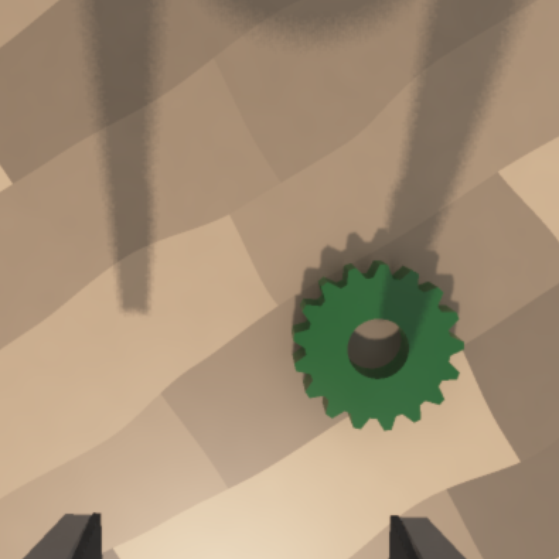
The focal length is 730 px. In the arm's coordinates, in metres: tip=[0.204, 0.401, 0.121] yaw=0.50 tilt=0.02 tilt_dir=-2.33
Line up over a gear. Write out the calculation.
Gear: at (392, 378)
Where the gripper would land: (247, 445)
Offset right in the image ≈ 0.037 m
Offset up in the image ≈ 0.022 m
Image right, in the arm's axes = (cos(yaw), sin(yaw)) = (cos(0.50), sin(0.50)) = (0.878, 0.479)
Image up, in the arm's axes = (-sin(yaw), cos(yaw)) = (-0.479, 0.878)
Move = offset right · image right + offset up · image up = 0.037 · (0.878, 0.479) + 0.022 · (-0.479, 0.878) = (0.022, 0.037) m
Target = tip + move = (0.204, 0.401) + (0.022, 0.037) = (0.226, 0.438) m
Distance to move = √(0.022² + 0.037²) = 0.043 m
Lined up to begin with (within 0.02 m)? 0.043 ≥ 0.02, so no
